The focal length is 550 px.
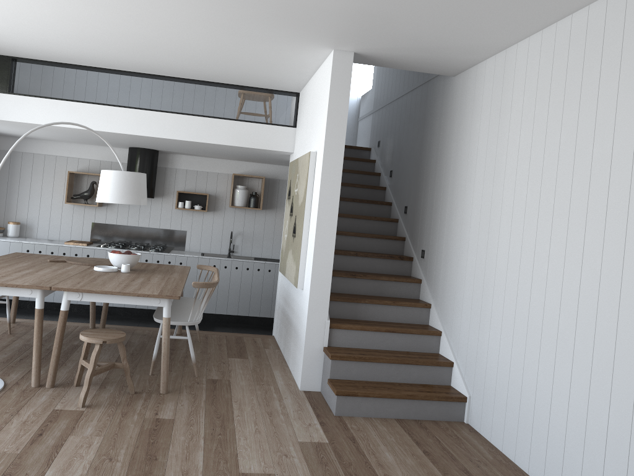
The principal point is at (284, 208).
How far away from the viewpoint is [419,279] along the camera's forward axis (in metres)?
5.27

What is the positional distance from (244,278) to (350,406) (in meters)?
3.71

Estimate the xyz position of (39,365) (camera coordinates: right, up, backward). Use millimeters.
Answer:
(-1814, -1159, -4050)

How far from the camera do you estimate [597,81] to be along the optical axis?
3.09 metres

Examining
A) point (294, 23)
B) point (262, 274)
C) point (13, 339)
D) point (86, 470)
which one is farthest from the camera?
point (262, 274)

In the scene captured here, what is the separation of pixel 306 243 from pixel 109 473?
8.21ft

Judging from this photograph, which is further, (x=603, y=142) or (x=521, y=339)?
(x=521, y=339)

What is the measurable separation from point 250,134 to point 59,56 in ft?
7.11

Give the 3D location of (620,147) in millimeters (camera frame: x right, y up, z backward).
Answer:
(1751, 321, -2865)

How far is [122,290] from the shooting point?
4.15 metres

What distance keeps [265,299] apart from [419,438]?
4.04 meters

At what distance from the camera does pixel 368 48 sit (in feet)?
14.5

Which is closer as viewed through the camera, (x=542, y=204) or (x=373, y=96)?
(x=542, y=204)

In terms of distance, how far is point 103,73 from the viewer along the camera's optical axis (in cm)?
610

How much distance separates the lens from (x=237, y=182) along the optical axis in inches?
320

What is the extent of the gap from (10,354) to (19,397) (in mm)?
1084

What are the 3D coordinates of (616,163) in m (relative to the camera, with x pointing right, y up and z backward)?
(1.74, 0.24, -2.88)

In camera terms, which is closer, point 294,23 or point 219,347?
point 294,23

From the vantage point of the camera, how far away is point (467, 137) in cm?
464

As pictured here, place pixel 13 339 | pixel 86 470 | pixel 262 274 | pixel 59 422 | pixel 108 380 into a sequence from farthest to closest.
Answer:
pixel 262 274
pixel 13 339
pixel 108 380
pixel 59 422
pixel 86 470

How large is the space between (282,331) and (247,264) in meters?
1.91

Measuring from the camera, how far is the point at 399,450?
11.6 feet

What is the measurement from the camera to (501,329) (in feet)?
12.5
